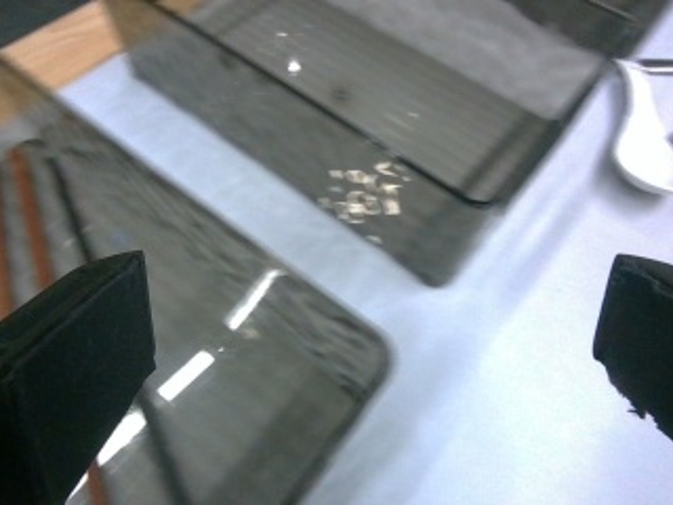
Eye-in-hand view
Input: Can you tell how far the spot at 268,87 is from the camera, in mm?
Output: 208 millimeters, roughly.
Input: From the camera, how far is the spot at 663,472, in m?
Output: 0.200 meters.
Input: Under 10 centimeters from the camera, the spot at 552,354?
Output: No
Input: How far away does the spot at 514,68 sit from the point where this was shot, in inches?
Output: 11.5 inches from the camera.
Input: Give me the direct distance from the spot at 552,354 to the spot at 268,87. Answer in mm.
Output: Around 186 millimeters, point to point.
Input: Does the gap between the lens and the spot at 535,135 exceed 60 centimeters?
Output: No
